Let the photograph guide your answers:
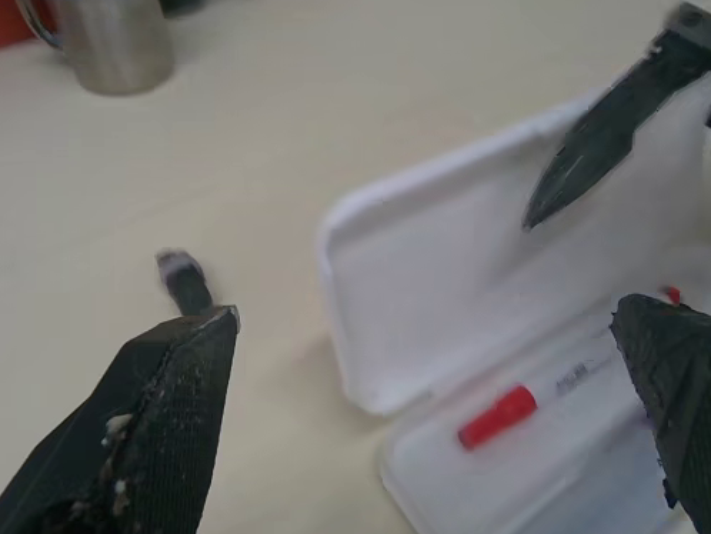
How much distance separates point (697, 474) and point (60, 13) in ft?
1.389

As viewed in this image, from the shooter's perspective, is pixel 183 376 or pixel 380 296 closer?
pixel 183 376

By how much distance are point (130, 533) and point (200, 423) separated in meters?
0.022

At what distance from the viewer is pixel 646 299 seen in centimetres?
9.9

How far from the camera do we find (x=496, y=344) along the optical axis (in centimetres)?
23.8

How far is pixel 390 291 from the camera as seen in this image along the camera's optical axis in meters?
0.181

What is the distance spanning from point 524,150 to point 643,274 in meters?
0.133

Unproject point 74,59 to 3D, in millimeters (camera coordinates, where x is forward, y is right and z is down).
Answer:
(396, -191, -142)

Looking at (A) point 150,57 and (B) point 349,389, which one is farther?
(A) point 150,57

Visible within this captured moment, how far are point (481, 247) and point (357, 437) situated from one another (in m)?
0.087

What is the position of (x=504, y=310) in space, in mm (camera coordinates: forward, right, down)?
(230, 61, 18)

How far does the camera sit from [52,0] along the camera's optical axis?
1.205ft

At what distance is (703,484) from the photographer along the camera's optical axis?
2.87 inches

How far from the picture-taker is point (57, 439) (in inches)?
2.49

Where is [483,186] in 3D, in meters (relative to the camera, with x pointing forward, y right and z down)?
(0.181, 0.041, -0.026)

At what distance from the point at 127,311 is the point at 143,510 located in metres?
0.218

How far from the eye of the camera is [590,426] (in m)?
0.219

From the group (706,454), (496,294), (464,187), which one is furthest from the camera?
(496,294)

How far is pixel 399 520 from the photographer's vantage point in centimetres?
19.8

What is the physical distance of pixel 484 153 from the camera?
172mm

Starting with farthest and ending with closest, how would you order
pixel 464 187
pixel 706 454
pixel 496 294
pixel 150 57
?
pixel 150 57 > pixel 496 294 > pixel 464 187 > pixel 706 454

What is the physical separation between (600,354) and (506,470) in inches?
2.75
